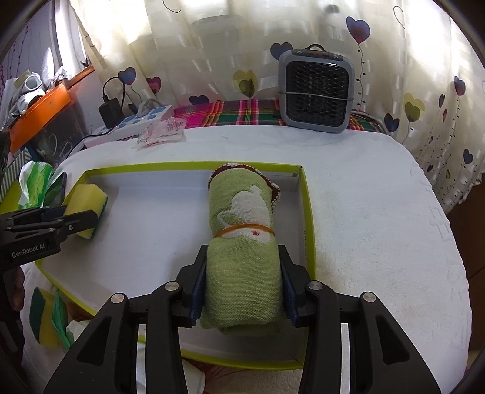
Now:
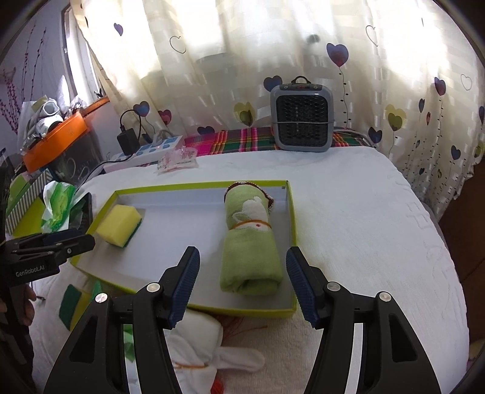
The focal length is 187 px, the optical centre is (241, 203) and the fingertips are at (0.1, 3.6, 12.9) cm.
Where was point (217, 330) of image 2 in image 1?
[199, 378]
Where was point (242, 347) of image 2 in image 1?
[229, 391]
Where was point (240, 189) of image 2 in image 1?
[231, 175]
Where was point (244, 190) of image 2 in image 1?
[237, 176]
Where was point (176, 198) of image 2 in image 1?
[152, 181]
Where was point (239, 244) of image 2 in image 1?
[225, 265]
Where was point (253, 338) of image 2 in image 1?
[244, 380]
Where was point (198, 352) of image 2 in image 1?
out of view
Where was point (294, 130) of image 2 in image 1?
[305, 103]
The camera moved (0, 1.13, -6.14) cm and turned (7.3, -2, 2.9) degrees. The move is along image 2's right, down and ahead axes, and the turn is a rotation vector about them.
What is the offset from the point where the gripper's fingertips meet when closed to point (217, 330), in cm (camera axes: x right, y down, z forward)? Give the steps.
Match in image 1: (199, 378)
Lens distortion: too large to triangulate
Estimated depth ≈ 11.4 cm
Right of the camera ≈ -1.7 cm
Down from the camera ≈ 9.4 cm
From the fingertips = (right, down, depth) − fingertips = (-1.7, 9.4, 11.4) − (0.1, 3.6, 12.9) = (-1.8, 5.8, -1.5) cm
Would closing now pinch that exact spot? no
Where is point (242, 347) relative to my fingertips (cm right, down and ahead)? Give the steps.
Match in image 1: (229, 391)
Lens distortion: too large to triangulate
Estimated depth ≈ 12.2 cm
Right of the camera ≈ 0.1 cm
Down from the camera ≈ 12.1 cm
From the fingertips = (right, down, depth) − fingertips = (0.1, 12.1, 12.2) − (0.1, 3.6, 12.9) = (0.0, 8.5, -0.7) cm
Would closing now pinch that exact spot? no
